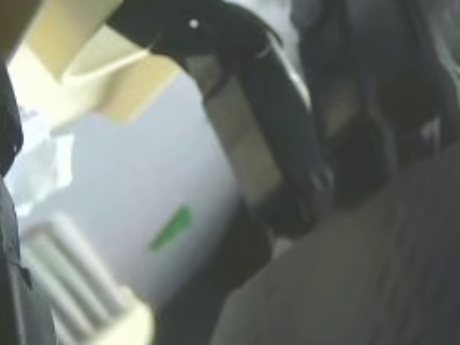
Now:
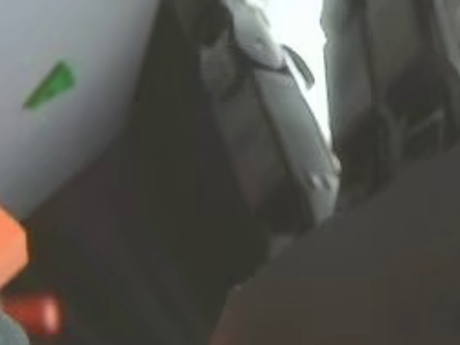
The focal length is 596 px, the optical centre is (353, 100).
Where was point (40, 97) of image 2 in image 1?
[164, 238]
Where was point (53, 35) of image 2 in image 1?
[182, 187]
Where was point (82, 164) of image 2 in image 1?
[181, 288]
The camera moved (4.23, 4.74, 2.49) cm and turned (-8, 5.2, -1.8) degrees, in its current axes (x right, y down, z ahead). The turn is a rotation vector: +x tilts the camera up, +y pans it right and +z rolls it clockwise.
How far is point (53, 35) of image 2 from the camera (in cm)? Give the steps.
In image 1: (182, 187)
Lens distortion: small
Without the rotation = (182, 187) rotated by (8, -5.2, 1.8) degrees = (122, 98)
Parallax in x = 122 − 53 = 69 px
Pixels from centre = 122 − 353 = -231 px
Depth = (focal length × move right − pixels from centre × move ahead) / parallax = (596 × 4.23 − (-231) × 2.49) / 69 = (2521.08 − (-575.19)) / 69 = 3096.27 / 69 = 44.9 cm
